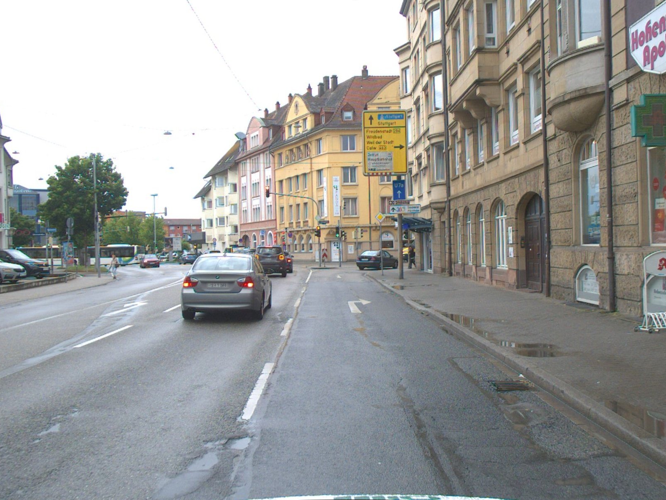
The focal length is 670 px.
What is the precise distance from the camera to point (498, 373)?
839cm

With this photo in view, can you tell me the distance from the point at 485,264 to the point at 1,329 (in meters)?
17.3

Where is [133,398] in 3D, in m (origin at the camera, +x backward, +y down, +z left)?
(-6.93, 1.45, 2.03)

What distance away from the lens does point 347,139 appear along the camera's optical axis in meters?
77.3

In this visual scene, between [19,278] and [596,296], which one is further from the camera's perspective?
[19,278]

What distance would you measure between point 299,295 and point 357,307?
15.4 ft

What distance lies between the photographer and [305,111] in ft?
254

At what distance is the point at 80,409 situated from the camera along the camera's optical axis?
21.4 feet

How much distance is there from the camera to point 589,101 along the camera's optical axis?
14.0 meters

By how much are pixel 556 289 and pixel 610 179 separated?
4353mm

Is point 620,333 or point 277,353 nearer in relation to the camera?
point 277,353

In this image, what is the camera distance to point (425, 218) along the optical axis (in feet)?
117

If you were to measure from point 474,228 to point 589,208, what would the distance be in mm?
10851

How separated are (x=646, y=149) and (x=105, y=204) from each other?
60741 millimetres

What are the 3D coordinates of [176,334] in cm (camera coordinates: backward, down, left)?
(-1215, 145, 280)

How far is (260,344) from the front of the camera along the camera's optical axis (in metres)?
10.9

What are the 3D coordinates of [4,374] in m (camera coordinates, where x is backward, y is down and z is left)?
(-8.31, 1.44, 4.00)

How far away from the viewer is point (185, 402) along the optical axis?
22.6 ft

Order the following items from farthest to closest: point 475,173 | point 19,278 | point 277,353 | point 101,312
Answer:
point 19,278 → point 475,173 → point 101,312 → point 277,353

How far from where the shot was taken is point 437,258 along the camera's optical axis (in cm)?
3563

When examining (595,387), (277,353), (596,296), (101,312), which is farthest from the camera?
(101,312)

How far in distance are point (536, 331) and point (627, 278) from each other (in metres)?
2.79

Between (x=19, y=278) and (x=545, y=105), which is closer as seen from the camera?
(x=545, y=105)
